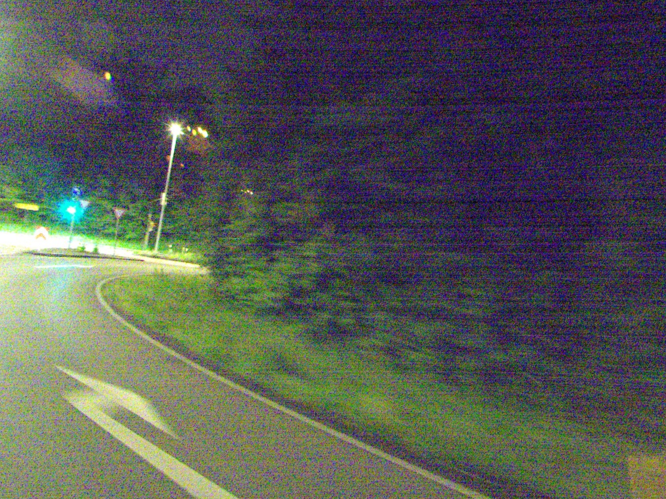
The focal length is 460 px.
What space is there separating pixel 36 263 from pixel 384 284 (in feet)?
56.9

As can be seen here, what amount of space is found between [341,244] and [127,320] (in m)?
4.99

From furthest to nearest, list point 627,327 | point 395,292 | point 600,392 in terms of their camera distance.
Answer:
point 395,292, point 627,327, point 600,392

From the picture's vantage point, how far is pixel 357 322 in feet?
30.2

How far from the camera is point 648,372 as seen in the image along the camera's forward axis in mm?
5875

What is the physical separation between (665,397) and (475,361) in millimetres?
2476

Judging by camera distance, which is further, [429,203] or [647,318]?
[429,203]

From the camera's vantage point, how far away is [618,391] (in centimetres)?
585

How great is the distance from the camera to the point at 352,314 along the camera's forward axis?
9.05 m

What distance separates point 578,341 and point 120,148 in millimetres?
57628

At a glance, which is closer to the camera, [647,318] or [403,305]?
[647,318]

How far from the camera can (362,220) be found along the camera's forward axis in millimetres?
11694

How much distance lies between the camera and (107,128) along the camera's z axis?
59.7m

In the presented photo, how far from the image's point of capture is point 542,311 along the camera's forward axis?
26.0 ft

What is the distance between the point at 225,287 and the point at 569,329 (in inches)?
412

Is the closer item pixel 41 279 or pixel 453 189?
pixel 453 189

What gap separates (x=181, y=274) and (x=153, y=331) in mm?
18746

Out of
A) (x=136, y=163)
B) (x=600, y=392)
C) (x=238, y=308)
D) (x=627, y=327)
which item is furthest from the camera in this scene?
(x=136, y=163)

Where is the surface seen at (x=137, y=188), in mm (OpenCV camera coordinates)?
(-22070, -6602, 53785)

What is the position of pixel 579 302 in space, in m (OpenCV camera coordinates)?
(4.28, 0.88, 7.55)

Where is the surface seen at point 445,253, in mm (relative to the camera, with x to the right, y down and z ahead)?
(2272, 74, 9039)

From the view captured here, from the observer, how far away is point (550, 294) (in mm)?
7256

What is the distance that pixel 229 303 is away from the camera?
15.0 m
